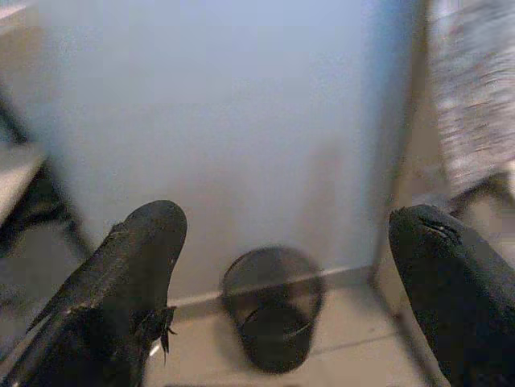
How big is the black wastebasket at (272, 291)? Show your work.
True span ≈ 31.0 cm
Edges: (253, 250), (304, 359)
Apparent span = √((304 − 253)² + (359 − 250)²) = 120 px
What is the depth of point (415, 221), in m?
0.09
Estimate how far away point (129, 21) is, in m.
0.50
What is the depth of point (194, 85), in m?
0.58
